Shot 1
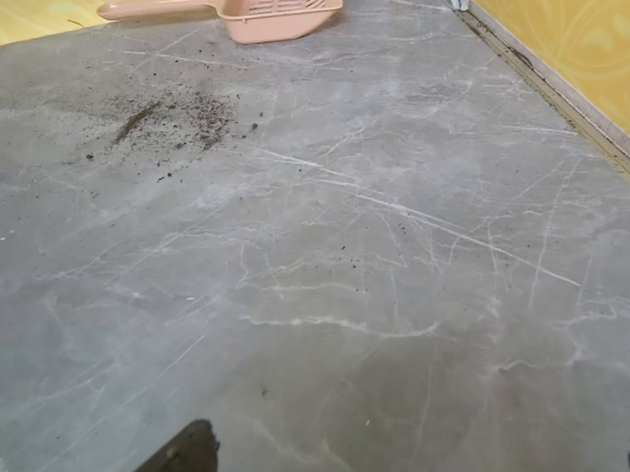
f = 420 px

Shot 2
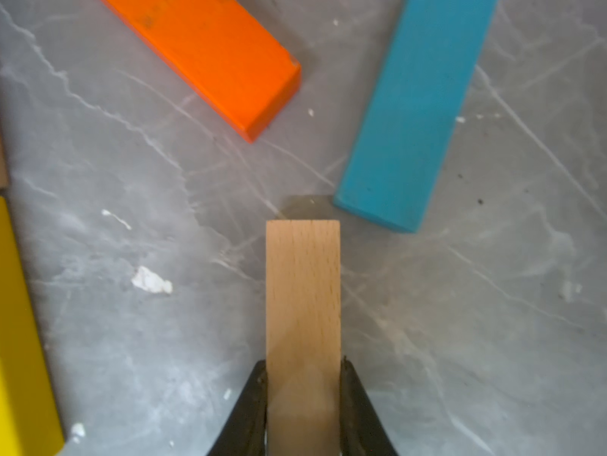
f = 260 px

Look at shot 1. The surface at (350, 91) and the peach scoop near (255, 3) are 143 millimetres apart.
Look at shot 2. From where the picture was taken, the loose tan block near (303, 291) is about 82 millimetres away.
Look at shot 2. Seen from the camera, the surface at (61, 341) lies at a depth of 95 millimetres.
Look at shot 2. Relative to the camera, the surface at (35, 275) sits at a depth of 95 millimetres.
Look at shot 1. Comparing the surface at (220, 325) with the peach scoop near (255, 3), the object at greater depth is the peach scoop near (255, 3).
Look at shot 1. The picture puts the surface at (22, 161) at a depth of 311 millimetres.
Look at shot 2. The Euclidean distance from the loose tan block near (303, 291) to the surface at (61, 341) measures 95 millimetres.
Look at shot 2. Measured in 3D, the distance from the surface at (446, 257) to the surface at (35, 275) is 159 millimetres.
